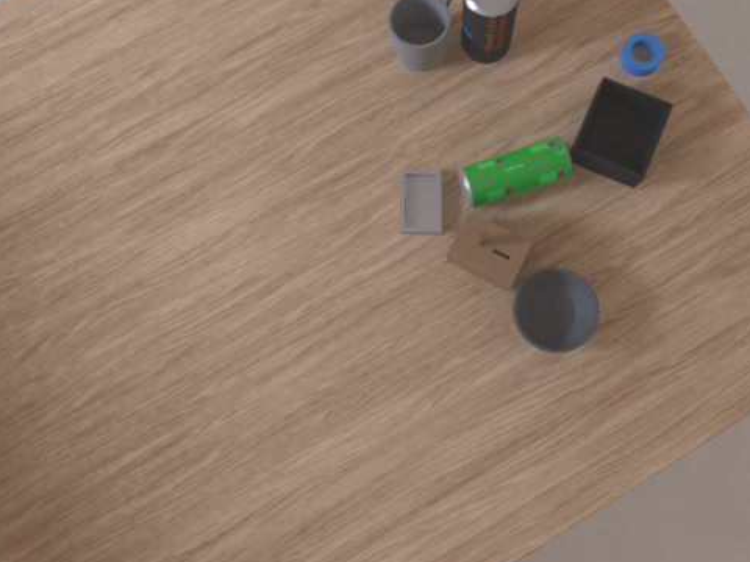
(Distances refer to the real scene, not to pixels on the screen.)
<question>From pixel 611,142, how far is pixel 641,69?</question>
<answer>0.102 m</answer>
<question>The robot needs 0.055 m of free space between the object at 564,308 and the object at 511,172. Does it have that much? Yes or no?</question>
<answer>Yes</answer>
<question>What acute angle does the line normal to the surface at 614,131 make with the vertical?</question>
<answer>0°</answer>
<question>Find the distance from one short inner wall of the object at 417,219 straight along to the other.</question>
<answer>0.069 m</answer>
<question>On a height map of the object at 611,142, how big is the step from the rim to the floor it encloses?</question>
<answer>0.040 m</answer>
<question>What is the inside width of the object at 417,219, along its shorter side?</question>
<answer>0.040 m</answer>
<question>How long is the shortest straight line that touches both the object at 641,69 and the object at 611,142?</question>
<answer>0.041 m</answer>
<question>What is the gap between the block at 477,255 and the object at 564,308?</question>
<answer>0.008 m</answer>
